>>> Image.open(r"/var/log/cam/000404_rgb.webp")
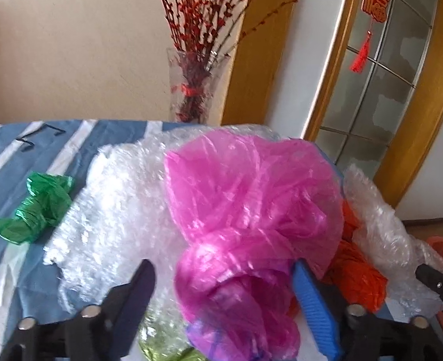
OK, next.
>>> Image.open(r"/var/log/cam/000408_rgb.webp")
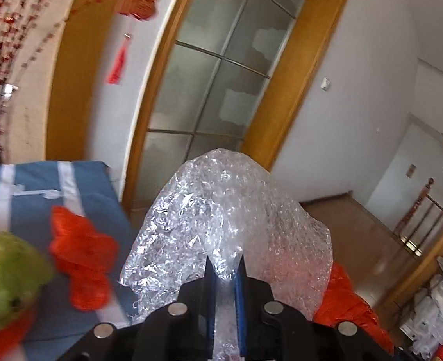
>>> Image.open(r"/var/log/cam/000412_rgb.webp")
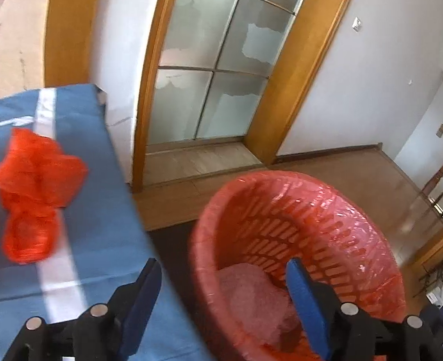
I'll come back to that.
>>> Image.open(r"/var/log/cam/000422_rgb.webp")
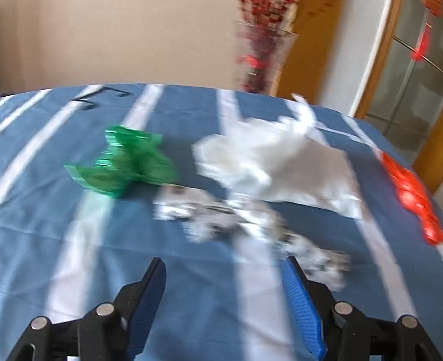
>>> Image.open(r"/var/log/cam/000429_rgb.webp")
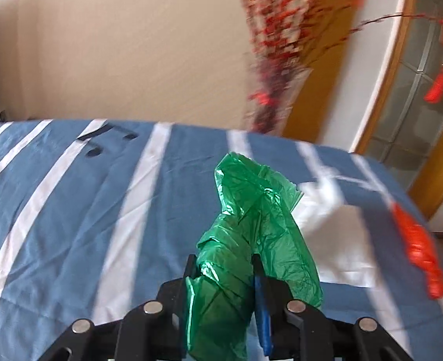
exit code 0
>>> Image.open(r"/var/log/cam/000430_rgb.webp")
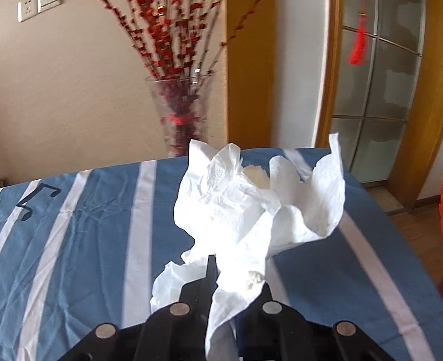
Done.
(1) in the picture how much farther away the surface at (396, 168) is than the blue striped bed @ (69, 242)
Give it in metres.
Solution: 1.193
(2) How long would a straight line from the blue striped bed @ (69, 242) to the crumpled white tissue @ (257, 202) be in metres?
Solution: 0.291
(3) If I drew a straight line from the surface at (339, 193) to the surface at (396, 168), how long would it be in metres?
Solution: 1.869
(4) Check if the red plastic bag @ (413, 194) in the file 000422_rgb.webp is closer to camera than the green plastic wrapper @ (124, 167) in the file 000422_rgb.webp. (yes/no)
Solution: no
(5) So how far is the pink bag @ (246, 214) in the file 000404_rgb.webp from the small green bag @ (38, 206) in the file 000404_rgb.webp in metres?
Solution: 0.211
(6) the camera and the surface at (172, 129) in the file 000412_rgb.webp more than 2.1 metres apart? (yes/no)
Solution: no
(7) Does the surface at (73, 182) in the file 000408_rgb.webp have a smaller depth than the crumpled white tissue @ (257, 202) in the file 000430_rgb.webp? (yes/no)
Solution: no
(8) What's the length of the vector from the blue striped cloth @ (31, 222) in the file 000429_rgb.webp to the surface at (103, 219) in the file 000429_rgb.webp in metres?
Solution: 0.093
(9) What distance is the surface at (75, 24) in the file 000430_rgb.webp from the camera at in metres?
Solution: 0.535
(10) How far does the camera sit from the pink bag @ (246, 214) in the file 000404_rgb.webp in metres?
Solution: 0.124
